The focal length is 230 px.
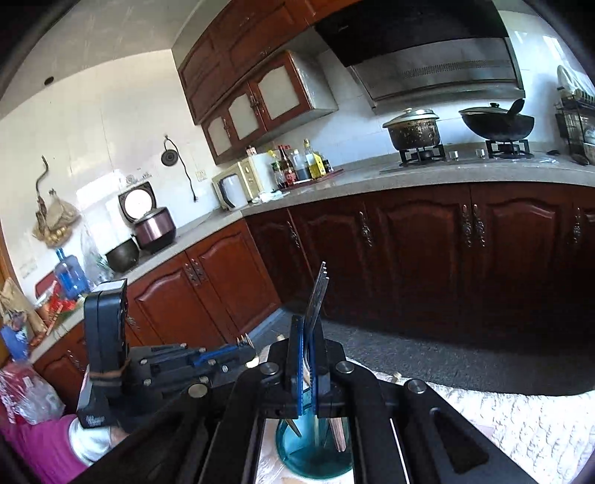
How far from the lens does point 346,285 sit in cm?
111.7

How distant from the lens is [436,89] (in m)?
0.727

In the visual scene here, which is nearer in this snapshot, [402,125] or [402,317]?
[402,125]

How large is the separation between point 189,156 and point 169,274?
1083 mm

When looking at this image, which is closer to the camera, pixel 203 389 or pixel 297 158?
pixel 203 389

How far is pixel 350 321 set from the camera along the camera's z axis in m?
1.251

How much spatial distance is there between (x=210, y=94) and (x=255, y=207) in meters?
1.047

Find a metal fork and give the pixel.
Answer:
(316,293)

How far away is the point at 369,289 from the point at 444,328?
0.408 m

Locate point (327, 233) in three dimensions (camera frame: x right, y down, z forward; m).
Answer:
(0.124, -0.138, 1.025)

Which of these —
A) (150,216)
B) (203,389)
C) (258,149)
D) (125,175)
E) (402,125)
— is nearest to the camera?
(203,389)

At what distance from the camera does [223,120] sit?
1.411m

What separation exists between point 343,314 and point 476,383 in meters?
0.808

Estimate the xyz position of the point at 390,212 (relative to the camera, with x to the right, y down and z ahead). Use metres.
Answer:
(0.330, -0.192, 0.777)

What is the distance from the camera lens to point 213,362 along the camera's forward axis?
0.580 ft

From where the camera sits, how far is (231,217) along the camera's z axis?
1307 millimetres

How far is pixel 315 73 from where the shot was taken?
1011mm

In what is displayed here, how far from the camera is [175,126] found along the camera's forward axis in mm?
1424
